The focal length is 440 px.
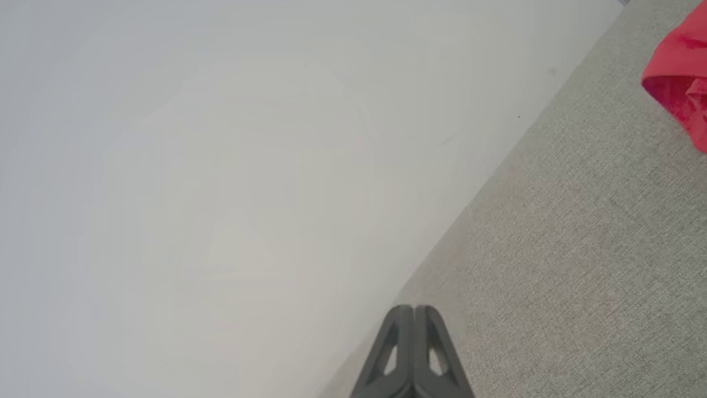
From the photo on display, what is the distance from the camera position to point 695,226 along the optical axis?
171 mm

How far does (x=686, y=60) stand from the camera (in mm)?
178

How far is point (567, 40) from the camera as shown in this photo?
504 millimetres

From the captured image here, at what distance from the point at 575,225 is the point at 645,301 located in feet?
0.25

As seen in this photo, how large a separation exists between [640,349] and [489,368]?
9.5 centimetres

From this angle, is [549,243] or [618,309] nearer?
[618,309]

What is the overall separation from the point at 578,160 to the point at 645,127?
50 millimetres

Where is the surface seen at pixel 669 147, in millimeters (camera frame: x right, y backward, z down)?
(161, -209, -27)

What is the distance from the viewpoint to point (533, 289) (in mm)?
246

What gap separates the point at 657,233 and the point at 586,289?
4.3 centimetres

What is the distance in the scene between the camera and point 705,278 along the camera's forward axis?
0.15m

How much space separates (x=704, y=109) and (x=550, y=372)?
0.453 ft

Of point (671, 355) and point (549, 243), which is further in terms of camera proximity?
point (549, 243)

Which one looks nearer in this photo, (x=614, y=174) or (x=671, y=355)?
(x=671, y=355)

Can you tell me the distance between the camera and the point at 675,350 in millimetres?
151

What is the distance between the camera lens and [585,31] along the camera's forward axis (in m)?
0.50

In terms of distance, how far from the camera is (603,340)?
183 mm

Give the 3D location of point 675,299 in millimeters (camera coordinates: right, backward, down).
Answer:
(132, -162, 41)

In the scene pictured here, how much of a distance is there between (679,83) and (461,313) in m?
0.19

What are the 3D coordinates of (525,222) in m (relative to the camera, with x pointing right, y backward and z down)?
(0.120, -0.294, 0.016)

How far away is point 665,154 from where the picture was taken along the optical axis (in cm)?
20.8
